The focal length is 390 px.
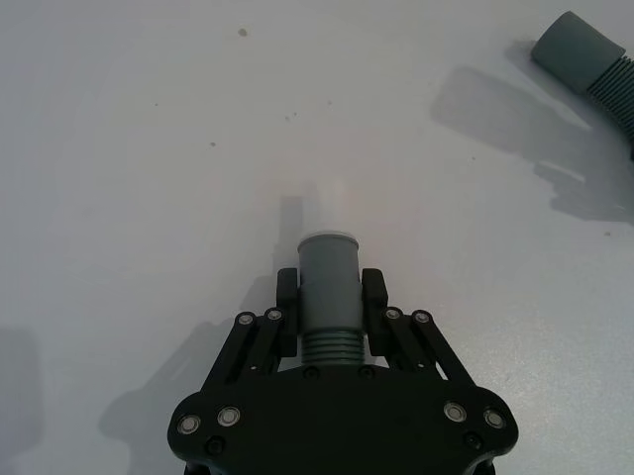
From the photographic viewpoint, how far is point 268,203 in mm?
196

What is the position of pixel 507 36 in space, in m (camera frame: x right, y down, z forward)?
(0.120, -0.128, 0.242)

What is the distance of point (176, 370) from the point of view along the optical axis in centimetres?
16.2

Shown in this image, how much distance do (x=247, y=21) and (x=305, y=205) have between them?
0.13 metres

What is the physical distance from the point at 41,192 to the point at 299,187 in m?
0.12

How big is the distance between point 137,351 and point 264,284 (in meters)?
0.06

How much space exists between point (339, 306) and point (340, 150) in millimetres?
93

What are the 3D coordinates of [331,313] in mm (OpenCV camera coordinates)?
(6, 29, 155)

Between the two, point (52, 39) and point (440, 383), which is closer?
point (440, 383)

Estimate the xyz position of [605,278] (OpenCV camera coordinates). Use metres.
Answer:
(0.150, 0.020, 0.199)

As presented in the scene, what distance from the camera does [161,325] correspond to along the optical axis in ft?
0.55

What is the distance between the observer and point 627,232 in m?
0.21

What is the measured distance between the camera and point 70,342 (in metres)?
0.16

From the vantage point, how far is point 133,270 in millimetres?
174

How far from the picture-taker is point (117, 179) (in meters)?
0.19

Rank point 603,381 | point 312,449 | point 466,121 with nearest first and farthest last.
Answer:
1. point 312,449
2. point 603,381
3. point 466,121

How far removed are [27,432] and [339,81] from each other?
0.22 m

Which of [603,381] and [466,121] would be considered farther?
[466,121]

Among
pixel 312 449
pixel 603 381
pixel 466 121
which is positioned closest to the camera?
pixel 312 449

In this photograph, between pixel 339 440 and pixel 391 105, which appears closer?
pixel 339 440

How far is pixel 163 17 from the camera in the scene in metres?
0.23

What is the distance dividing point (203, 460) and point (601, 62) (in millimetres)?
257

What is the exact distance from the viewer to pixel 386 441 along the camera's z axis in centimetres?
10.0
